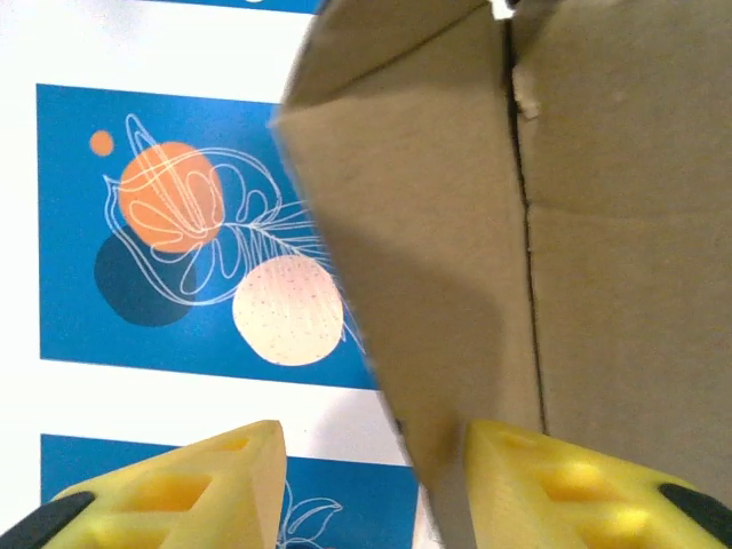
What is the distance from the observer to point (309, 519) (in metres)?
0.74

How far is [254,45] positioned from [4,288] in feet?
1.74

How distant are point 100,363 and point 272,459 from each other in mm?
740

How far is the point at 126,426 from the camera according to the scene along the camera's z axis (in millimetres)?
716

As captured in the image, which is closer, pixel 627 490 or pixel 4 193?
pixel 627 490

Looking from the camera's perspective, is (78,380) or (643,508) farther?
(78,380)

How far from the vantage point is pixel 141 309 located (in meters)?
0.69

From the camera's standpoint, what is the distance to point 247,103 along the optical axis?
639 millimetres

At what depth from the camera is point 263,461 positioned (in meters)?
0.08

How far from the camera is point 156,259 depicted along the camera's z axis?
675mm

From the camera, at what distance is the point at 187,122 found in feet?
2.11

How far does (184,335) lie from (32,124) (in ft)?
1.23

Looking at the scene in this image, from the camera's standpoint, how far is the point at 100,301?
2.247 feet

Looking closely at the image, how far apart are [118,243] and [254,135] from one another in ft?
0.86

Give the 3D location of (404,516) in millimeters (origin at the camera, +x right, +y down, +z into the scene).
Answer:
(62, 401, 738)

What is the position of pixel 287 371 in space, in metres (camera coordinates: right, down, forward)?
(-0.124, 0.152, 0.705)

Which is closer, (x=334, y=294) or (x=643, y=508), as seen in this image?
(x=643, y=508)
